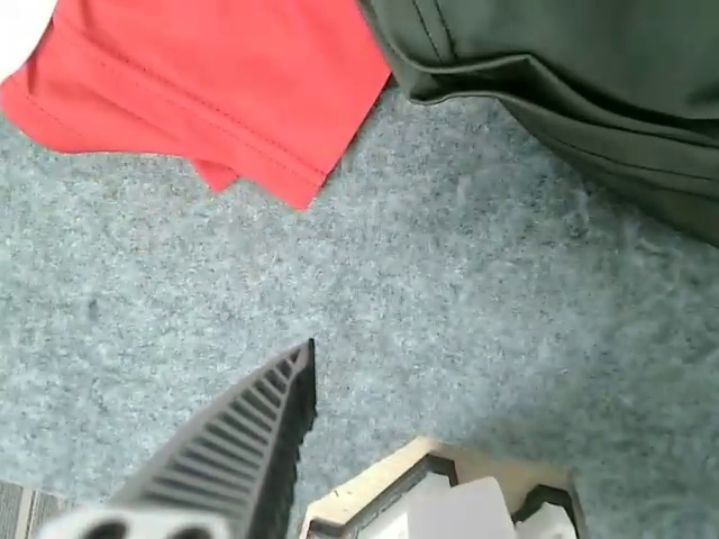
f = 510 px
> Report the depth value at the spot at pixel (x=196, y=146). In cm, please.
I'd say 18.0 centimeters.
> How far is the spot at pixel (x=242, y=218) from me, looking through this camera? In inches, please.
Approximately 8.0 inches.
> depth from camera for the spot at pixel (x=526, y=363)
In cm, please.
Depth: 21.5 centimeters.
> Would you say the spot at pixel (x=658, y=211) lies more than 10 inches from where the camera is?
no
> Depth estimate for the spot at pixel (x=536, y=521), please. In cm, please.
Estimated at 22.4 centimeters.
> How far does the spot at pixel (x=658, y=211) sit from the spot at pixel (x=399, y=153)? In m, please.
Somewhere around 0.099 meters.
